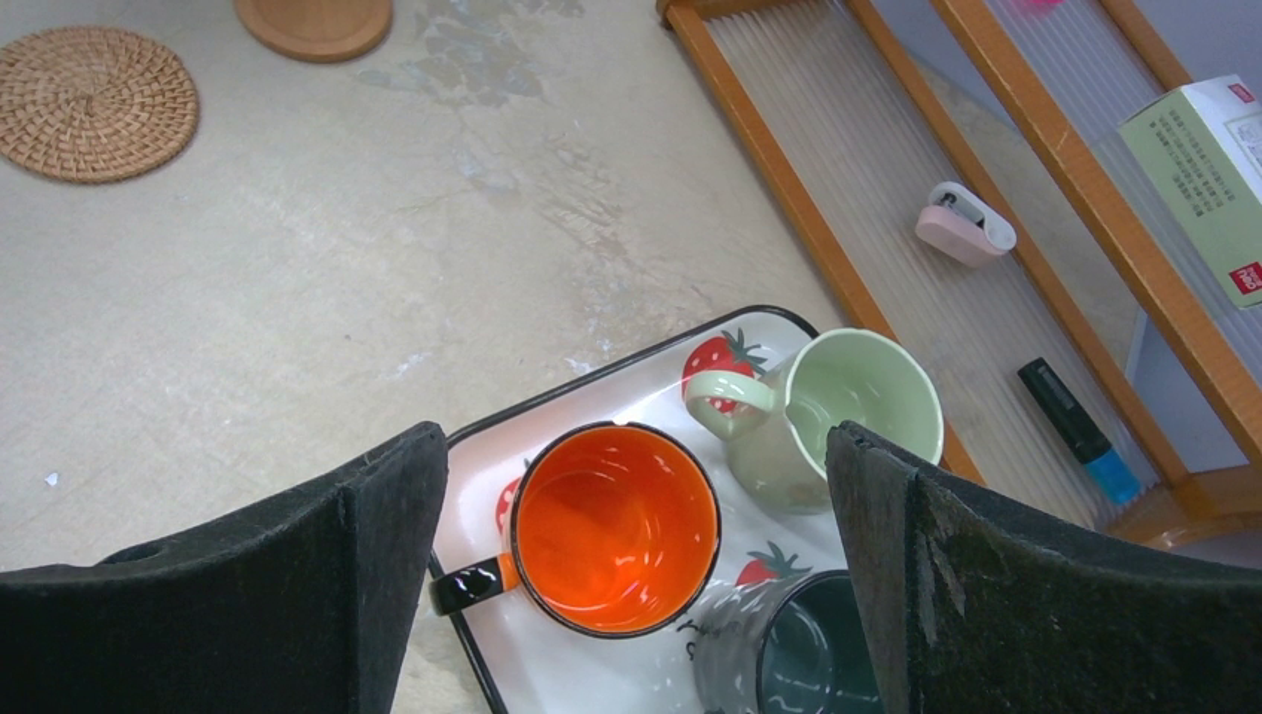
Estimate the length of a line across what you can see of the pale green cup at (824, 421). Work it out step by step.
Real span ~ 11.6 cm
Edges: (726, 453), (933, 387)
Apparent span = sqrt((933 - 726)**2 + (453 - 387)**2) = 217 px
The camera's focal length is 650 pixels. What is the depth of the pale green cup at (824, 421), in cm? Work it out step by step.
Distance from the camera = focal length * real span / apparent span = 650 * 11.6 / 217 = 34.7 cm
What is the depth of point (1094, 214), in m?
0.31
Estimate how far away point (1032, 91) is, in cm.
32.4
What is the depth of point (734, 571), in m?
0.36
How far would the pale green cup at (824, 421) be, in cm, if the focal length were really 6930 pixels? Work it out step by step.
Distance from the camera = focal length * real span / apparent span = 6930 * 11.6 / 217 = 370.5 cm
